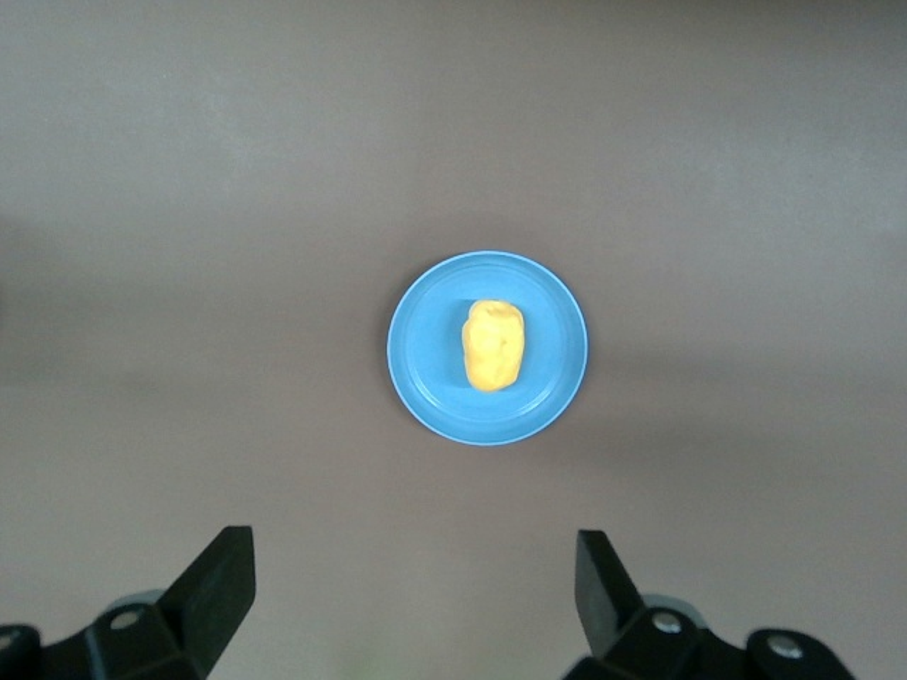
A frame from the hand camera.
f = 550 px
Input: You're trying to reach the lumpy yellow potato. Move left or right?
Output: Right
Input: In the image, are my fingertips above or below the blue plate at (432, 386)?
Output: Below
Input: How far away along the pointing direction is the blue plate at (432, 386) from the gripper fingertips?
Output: 15.7 inches
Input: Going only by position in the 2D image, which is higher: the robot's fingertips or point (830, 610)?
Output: The robot's fingertips
